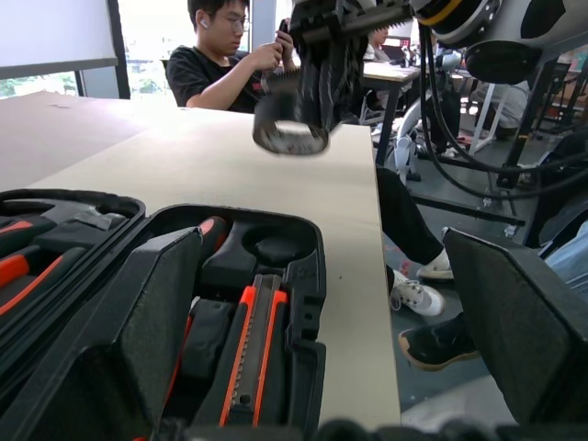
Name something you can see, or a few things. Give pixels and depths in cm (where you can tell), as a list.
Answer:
- roll [289,129]
- person [224,54]: 122.6 cm

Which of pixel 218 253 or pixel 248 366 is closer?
pixel 248 366

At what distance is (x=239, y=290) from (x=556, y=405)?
19.6cm

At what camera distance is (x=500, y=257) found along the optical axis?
77 millimetres

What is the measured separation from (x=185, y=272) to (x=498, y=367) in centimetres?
7.5

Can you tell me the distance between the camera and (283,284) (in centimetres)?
23.8

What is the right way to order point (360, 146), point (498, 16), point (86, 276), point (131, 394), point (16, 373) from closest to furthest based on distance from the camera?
point (131, 394) < point (16, 373) < point (86, 276) < point (498, 16) < point (360, 146)

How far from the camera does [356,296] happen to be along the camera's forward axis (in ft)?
0.874

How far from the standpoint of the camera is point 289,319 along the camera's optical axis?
0.684ft

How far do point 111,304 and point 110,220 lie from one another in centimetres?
25.3

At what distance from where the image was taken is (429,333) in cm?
93.3

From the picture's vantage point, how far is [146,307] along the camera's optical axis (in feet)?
0.217

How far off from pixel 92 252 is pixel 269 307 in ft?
0.423

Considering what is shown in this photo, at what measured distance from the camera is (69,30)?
111.8cm

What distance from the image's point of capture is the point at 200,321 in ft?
0.664

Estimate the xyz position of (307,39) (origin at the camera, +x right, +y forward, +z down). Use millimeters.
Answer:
(10, 243, -124)

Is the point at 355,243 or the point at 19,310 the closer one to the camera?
the point at 19,310

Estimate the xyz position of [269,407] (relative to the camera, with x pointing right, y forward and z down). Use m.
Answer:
(-0.010, 0.162, 0.082)
